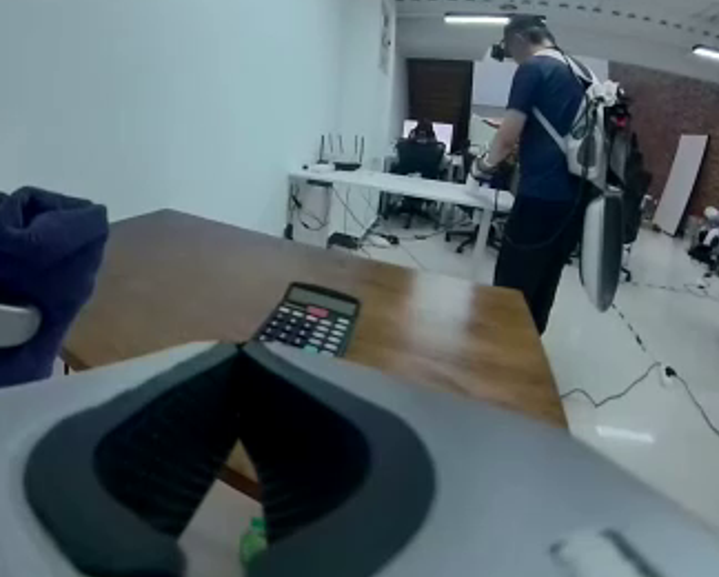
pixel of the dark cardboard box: Can't see any dark cardboard box
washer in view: No
